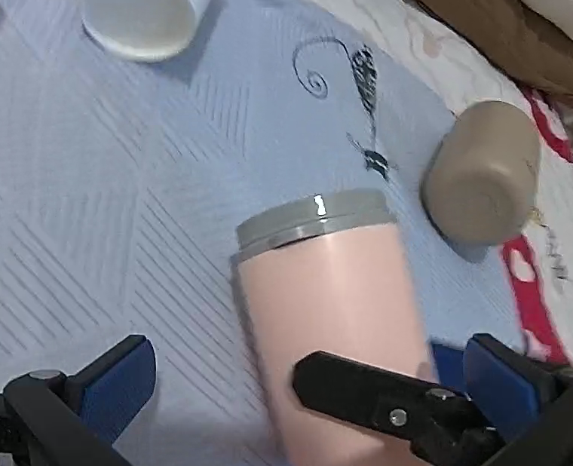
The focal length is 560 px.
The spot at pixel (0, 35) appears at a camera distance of 200 millimetres.
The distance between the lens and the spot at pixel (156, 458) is 185 millimetres.
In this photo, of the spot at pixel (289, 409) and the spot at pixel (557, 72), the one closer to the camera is the spot at pixel (289, 409).
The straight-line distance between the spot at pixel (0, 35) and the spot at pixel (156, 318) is 133 millimetres.
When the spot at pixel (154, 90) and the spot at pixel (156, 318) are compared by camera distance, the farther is the spot at pixel (154, 90).
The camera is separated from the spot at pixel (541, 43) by 666 millimetres.
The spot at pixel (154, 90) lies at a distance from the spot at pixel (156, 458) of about 162 millimetres.
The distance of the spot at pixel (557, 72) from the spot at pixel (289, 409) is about 708 millimetres.
